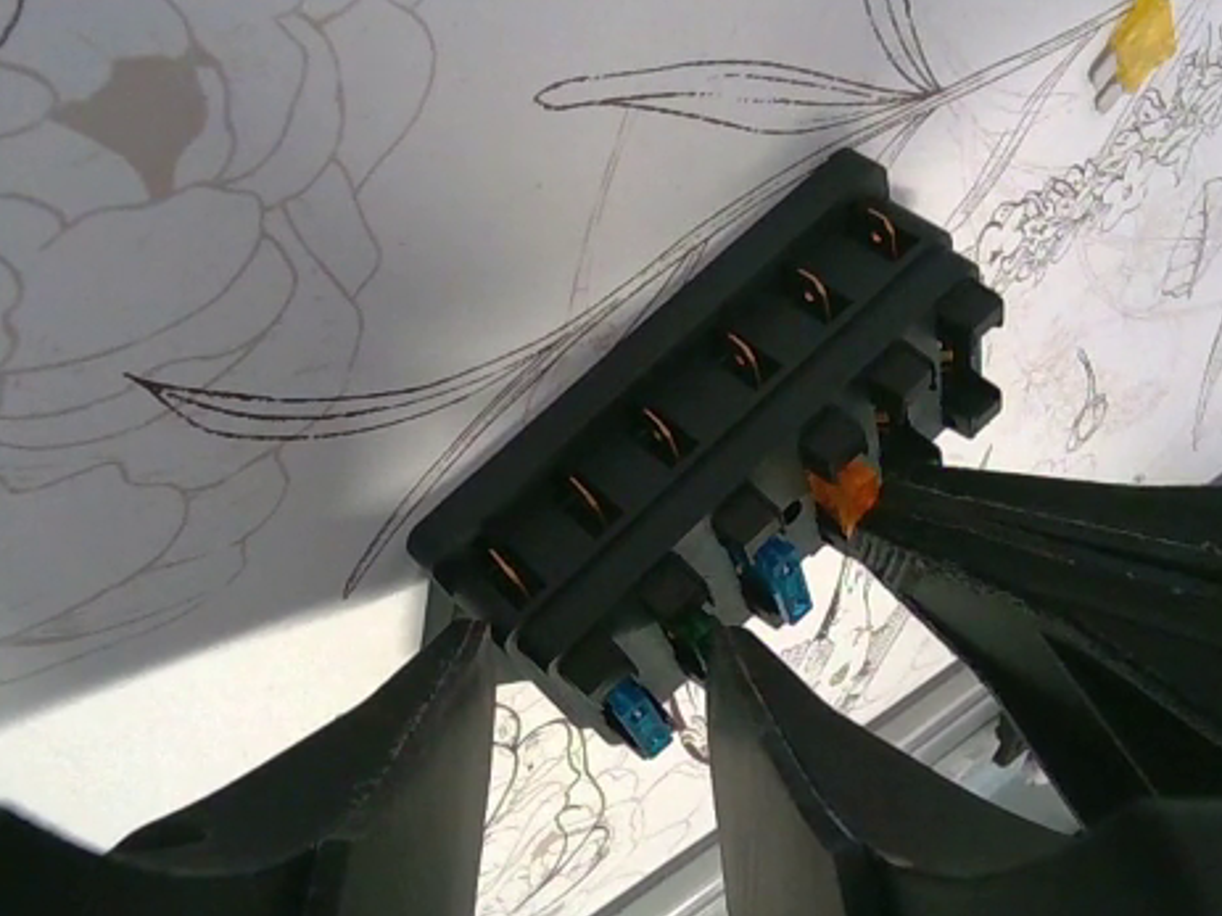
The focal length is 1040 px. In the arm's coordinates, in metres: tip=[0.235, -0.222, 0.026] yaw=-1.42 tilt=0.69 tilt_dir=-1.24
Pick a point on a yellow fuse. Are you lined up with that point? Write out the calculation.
Yellow fuse: pixel (1141, 40)
Where the gripper would land, going straight down: (567, 643)
Offset right in the image ≈ 0.155 m
Offset up in the image ≈ 0.046 m
Image right, in the arm's axes = (cos(yaw), sin(yaw)) = (cos(-1.42), sin(-1.42)) = (0.150, -0.989)
Image up, in the arm's axes = (-sin(yaw), cos(yaw)) = (0.989, 0.150)
Move = offset right × image right + offset up × image up = 0.155 × (0.150, -0.989) + 0.046 × (0.989, 0.150) = (0.069, -0.146) m
Goal = tip + move = (0.235, -0.222) + (0.069, -0.146) = (0.304, -0.368) m
Distance to move = √(0.069² + (-0.146)²) = 0.161 m
Lined up (within 0.02 m)? 0.161 ≥ 0.02, so no
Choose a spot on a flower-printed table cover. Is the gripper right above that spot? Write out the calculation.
Flower-printed table cover: pixel (201, 209)
Where the gripper would land, going straight down: (567, 643)
Offset right in the image ≈ -0.027 m
Offset up in the image ≈ 0.068 m
Image right, in the arm's axes = (cos(yaw), sin(yaw)) = (cos(-1.42), sin(-1.42)) = (0.150, -0.989)
Image up, in the arm's axes = (-sin(yaw), cos(yaw)) = (0.989, 0.150)
Move = offset right × image right + offset up × image up = -0.027 × (0.150, -0.989) + 0.068 × (0.989, 0.150) = (0.063, 0.037) m
Goal = tip + move = (0.235, -0.222) + (0.063, 0.037) = (0.298, -0.185) m
Distance to move = √(0.063² + 0.037²) = 0.073 m
Lined up (within 0.02 m)? 0.073 ≥ 0.02, so no
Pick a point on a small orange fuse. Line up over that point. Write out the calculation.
Small orange fuse: pixel (848, 500)
Where the gripper would land, going straight down: (567, 643)
Offset right in the image ≈ 0.041 m
Offset up in the image ≈ 0.013 m
Image right, in the arm's axes = (cos(yaw), sin(yaw)) = (cos(-1.42), sin(-1.42)) = (0.150, -0.989)
Image up, in the arm's axes = (-sin(yaw), cos(yaw)) = (0.989, 0.150)
Move = offset right × image right + offset up × image up = 0.041 × (0.150, -0.989) + 0.013 × (0.989, 0.150) = (0.019, -0.039) m
Goal = tip + move = (0.235, -0.222) + (0.019, -0.039) = (0.254, -0.261) m
Distance to move = √(0.019² + (-0.039)²) = 0.043 m
Lined up to begin with (within 0.02 m)? 0.043 ≥ 0.02, so no
